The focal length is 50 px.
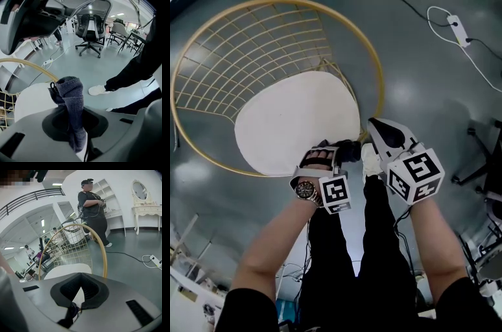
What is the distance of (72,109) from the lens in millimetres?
73

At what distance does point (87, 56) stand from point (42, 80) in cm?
97.7

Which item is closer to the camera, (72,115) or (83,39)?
(72,115)

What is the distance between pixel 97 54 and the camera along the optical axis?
999 mm

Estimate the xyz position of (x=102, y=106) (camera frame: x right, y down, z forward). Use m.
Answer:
(0.264, 0.307, 0.522)

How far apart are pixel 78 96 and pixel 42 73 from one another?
97.0cm

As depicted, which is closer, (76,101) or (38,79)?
(76,101)

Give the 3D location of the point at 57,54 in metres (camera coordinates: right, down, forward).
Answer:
(-0.576, -0.668, 1.005)

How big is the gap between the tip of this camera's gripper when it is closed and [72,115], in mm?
36

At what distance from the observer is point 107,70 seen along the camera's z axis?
0.79m

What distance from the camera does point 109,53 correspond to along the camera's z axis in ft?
3.49

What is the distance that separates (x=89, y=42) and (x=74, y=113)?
1.26 m

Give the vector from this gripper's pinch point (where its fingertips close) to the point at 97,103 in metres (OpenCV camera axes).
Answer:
(0.210, 0.211, 0.432)

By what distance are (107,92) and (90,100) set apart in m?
0.25

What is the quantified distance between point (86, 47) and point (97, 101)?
103.8cm

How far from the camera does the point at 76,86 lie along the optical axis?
0.259ft

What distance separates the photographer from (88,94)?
0.59 meters

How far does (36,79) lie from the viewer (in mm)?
648

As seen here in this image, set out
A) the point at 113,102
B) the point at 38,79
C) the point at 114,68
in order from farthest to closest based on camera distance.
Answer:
the point at 114,68, the point at 38,79, the point at 113,102

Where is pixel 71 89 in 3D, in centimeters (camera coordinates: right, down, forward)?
(-1.5, 1.4, 7.6)

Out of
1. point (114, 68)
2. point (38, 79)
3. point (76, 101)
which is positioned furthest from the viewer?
point (114, 68)

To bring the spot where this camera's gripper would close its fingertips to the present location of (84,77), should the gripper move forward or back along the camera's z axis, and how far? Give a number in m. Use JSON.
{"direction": "forward", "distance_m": 0.596}

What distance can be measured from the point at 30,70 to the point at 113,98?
5.681 feet

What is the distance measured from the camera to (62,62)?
85.4cm

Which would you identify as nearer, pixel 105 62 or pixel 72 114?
pixel 72 114

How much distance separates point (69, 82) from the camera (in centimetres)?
7.6

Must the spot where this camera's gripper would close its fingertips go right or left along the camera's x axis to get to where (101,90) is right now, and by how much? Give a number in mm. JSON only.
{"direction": "right", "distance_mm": 250}
